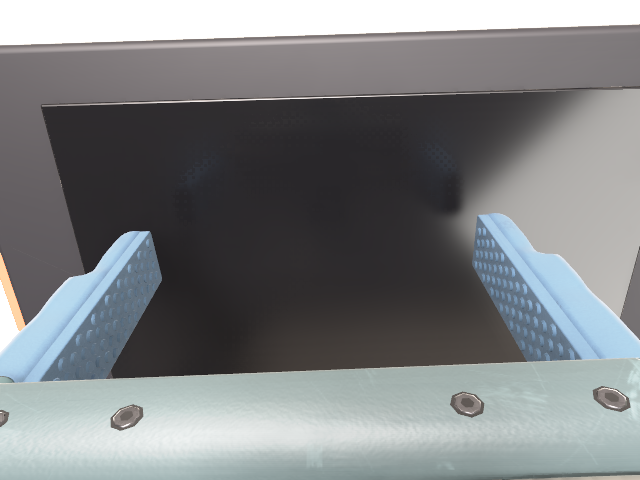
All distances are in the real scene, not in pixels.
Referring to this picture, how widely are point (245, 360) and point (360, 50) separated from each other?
14.0 cm

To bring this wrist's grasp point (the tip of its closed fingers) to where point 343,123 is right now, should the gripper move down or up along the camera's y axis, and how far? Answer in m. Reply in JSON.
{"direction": "up", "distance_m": 0.045}

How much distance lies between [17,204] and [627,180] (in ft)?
0.780

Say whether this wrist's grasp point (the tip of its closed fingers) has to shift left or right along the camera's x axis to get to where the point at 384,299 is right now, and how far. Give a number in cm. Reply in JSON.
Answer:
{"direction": "right", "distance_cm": 3.0}

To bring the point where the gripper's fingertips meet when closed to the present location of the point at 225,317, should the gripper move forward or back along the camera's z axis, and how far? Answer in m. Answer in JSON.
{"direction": "forward", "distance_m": 0.042}

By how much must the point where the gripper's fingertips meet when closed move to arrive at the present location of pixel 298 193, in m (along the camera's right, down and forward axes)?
(-0.006, -0.021, 0.018)

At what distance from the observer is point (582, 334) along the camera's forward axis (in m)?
0.100

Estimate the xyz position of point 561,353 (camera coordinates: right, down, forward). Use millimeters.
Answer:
(53, 25, 102)

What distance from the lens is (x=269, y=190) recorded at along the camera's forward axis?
0.182 metres

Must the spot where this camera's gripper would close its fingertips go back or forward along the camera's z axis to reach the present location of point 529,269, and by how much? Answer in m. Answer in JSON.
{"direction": "back", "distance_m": 0.039}

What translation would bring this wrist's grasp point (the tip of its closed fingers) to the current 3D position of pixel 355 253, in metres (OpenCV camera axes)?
(0.017, 0.003, 0.028)

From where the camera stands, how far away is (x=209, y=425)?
68 millimetres

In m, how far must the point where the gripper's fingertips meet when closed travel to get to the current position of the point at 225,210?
0.044

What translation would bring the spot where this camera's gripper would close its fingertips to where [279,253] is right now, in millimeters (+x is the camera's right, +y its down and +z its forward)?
(-15, 3, 29)

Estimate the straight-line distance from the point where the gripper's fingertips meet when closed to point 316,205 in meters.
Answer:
0.026

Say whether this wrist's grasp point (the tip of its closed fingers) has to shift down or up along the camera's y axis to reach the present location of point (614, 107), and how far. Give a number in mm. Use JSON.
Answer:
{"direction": "up", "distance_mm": 50}

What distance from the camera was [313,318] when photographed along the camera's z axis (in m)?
0.205

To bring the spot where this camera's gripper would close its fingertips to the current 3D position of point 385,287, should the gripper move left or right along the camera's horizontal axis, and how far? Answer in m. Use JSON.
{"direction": "right", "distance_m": 0.030}

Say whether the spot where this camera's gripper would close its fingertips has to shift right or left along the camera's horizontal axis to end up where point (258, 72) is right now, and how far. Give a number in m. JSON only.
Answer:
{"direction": "left", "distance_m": 0.020}

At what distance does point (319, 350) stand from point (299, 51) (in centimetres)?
12.6
